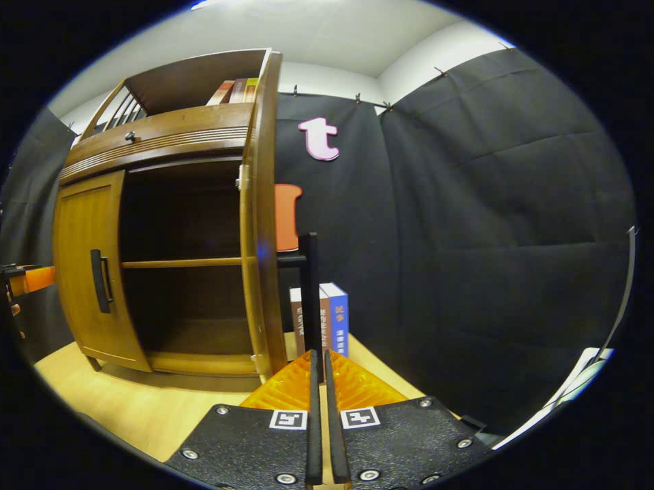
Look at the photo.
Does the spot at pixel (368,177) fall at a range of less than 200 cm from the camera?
yes

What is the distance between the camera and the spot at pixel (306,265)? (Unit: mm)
about 148 mm

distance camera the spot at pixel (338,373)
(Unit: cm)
about 10.1 cm

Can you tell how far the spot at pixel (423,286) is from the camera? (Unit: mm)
about 825 mm

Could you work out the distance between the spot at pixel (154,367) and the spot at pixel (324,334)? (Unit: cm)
about 42.5 cm

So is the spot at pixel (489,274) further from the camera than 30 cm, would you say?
yes

